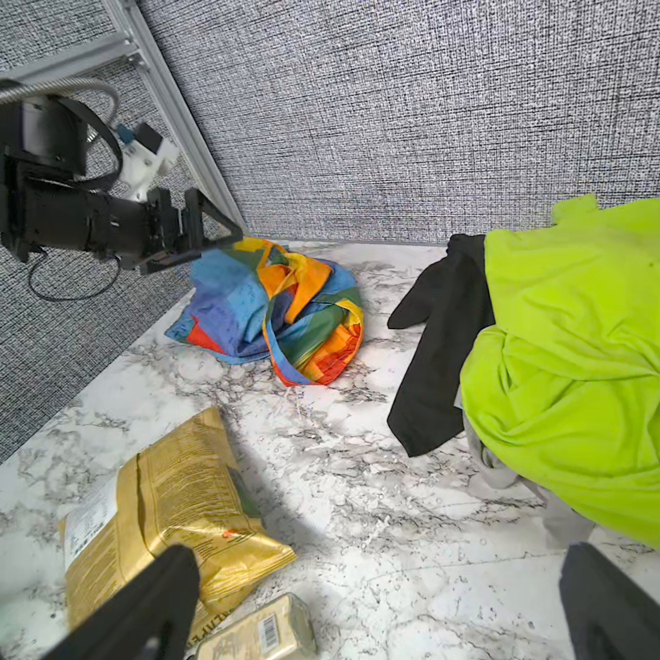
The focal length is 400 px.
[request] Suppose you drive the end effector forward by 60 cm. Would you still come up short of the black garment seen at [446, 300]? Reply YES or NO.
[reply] NO
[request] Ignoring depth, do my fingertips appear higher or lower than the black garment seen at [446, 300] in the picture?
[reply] lower
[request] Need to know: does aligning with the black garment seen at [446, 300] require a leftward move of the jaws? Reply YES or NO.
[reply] NO
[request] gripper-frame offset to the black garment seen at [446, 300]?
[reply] 8.5 cm right; 8.8 cm down; 39.6 cm forward
